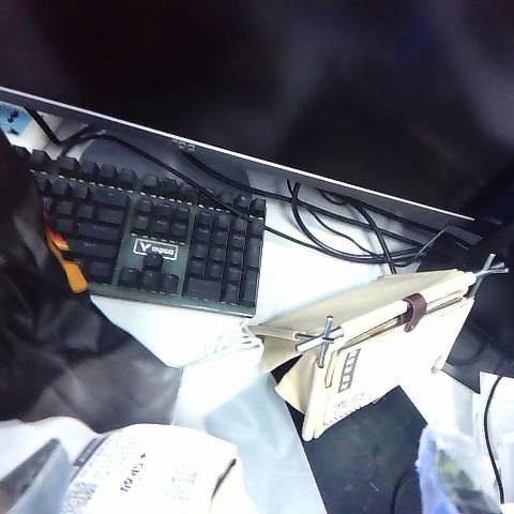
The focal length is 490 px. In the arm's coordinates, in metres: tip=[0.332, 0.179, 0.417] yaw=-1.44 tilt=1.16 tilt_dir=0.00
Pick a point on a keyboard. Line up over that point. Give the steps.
Keyboard: pixel (148, 240)
Spot straight below the gripper: below the picture
Error right in the picture: about -0.045 m
Error up in the picture: about 0.268 m
Picture right, in the arm's axes = (cos(yaw), sin(yaw)) = (cos(-1.44), sin(-1.44)) = (0.130, -0.991)
Picture up, in the arm's axes = (-sin(yaw), cos(yaw)) = (0.991, 0.130)
Move = error right * picture right + error up * picture up = -0.045 * (0.130, -0.991) + 0.268 * (0.991, 0.130) = (0.260, 0.079) m
New position = tip + move = (0.332, 0.179) + (0.260, 0.079) = (0.592, 0.258) m
Length of the move = sqrt(0.260^2 + 0.079^2) = 0.272 m
Lined up to begin with (within 0.02 m)? 0.272 >= 0.02, so no
